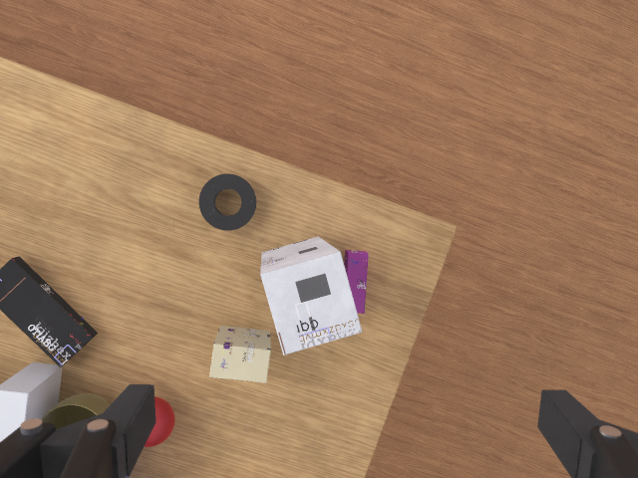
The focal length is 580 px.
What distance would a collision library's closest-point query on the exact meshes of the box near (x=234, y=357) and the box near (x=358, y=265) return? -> 0.09 m
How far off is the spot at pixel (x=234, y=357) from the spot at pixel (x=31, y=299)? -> 0.25 m
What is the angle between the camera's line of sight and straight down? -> 7 deg
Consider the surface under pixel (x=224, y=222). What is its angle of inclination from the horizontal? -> 0 deg
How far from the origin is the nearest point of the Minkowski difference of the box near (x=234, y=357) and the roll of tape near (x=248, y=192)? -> 0.12 m
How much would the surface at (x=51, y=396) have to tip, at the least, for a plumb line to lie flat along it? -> 0 deg
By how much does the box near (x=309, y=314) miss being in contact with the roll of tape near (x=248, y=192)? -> 0.04 m
